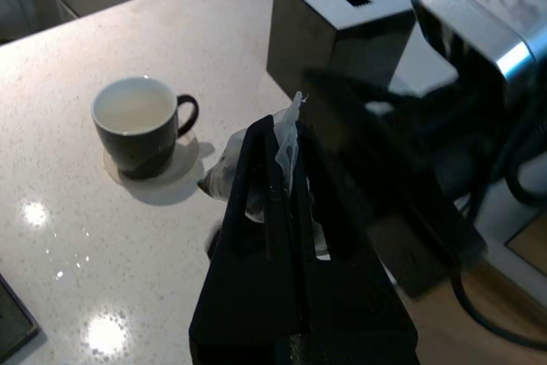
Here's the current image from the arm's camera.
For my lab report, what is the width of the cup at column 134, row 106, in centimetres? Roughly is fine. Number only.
10
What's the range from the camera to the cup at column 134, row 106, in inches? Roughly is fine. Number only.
18
